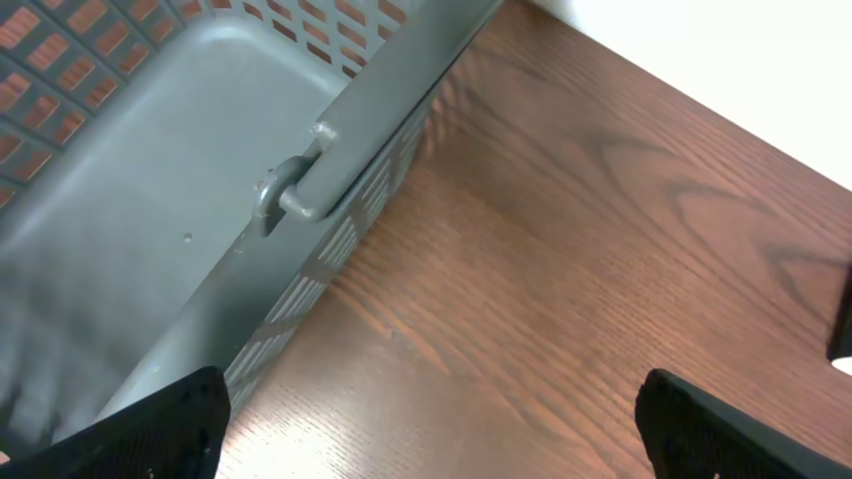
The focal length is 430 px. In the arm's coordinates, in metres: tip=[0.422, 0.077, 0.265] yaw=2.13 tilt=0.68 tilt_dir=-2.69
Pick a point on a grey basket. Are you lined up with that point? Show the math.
Grey basket: pixel (211, 125)
Going straight down, the gripper lands at: (399, 352)
Error right in the image ≈ -0.174 m
Error up in the image ≈ 0.194 m
Image right, in the arm's axes = (cos(yaw), sin(yaw)) = (cos(2.13), sin(2.13)) = (-0.531, 0.848)
Image up, in the arm's axes = (-sin(yaw), cos(yaw)) = (-0.848, -0.531)
Move = error right · image right + error up · image up = -0.174 · (-0.531, 0.848) + 0.194 · (-0.848, -0.531) = (-0.072, -0.251) m
Goal = tip + move = (0.422, 0.077) + (-0.072, -0.251) = (0.350, -0.174) m
Distance to move = √((-0.072)² + (-0.251)²) = 0.261 m
Lined up (within 0.02 m)? 0.261 ≥ 0.02, so no
